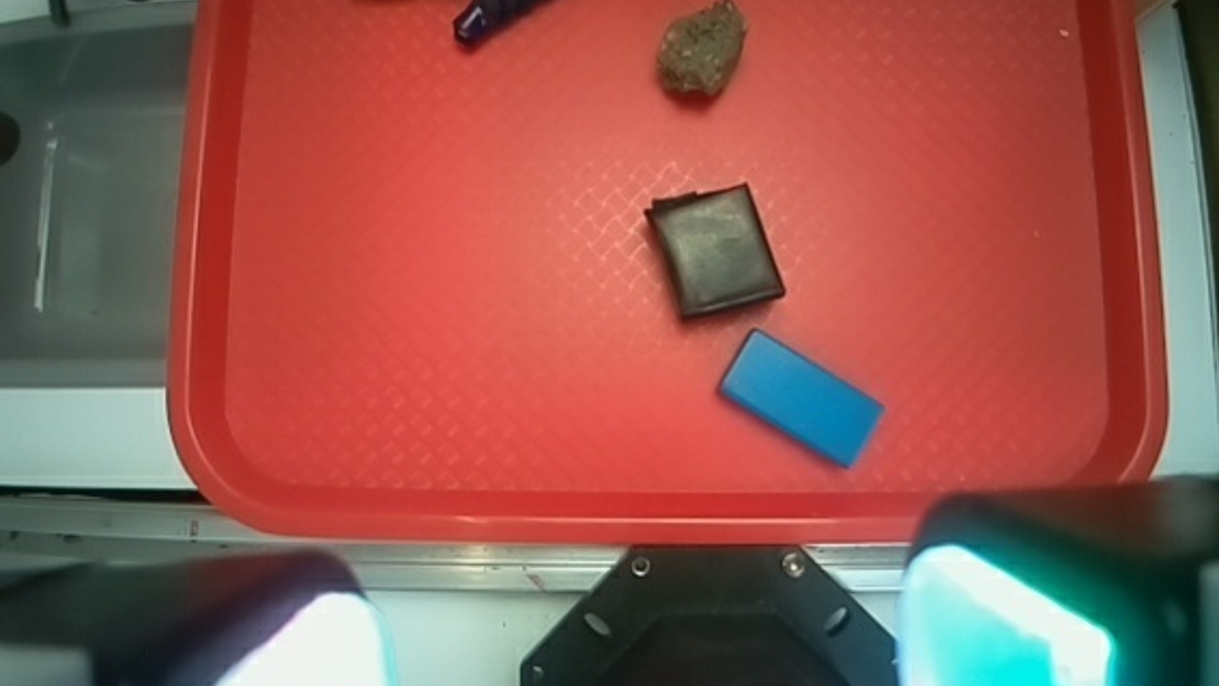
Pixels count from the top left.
Width across the rock, please.
About 0.040 meters

is the blue block located at (798, 394) thinner than 0.07 meters across
Yes

Would you mind estimating how wide the black block located at (714, 250) is?
About 0.040 meters

What would the blue block located at (798, 394) measure tip to tip?
About 0.062 meters

Work out how far the tray is from the camera's viewpoint.
About 0.290 meters

camera to the rock distance pls
About 0.284 meters

